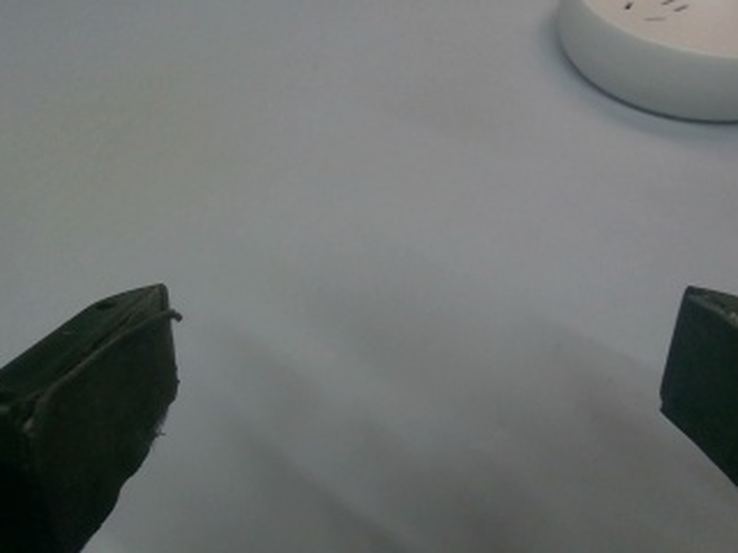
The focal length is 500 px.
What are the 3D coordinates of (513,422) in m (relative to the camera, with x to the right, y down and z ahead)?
(0.039, 0.040, 0.136)

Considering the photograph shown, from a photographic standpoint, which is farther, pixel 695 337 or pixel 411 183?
pixel 411 183

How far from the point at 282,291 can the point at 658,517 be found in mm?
121

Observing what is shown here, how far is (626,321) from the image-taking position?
15.3cm

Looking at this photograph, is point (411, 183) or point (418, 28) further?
point (418, 28)

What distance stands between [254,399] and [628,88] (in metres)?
0.189

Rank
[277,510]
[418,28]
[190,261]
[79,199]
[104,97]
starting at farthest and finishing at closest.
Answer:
[418,28]
[104,97]
[79,199]
[190,261]
[277,510]

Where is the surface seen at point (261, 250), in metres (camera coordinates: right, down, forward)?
(-0.038, -0.009, 0.177)

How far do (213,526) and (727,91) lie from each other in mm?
226

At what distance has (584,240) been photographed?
0.172 m

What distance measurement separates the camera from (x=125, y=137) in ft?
0.720

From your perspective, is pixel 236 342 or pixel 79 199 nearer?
pixel 236 342

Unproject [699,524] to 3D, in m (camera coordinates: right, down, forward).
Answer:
(0.079, 0.059, 0.120)

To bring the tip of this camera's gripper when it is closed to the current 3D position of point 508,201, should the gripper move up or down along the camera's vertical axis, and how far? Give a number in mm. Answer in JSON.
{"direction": "up", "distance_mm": 34}

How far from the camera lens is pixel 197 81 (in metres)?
0.242

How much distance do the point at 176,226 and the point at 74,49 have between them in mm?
158

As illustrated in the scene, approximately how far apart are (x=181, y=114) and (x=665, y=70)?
0.664 feet

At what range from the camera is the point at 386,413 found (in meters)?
0.140

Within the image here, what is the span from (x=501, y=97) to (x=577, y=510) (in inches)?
6.64

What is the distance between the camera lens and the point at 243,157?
20.7 centimetres

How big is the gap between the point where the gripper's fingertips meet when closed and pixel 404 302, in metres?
0.048

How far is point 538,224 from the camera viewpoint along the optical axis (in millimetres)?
177

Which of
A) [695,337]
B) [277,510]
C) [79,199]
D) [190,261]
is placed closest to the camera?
[695,337]

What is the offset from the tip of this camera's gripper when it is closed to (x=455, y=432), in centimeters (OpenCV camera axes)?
(1.5, 3.6, 2.3)

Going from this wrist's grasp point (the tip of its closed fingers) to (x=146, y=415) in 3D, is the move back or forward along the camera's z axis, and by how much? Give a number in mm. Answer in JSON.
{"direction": "back", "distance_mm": 35}

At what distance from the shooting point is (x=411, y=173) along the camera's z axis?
0.196 metres

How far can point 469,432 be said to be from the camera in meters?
0.135
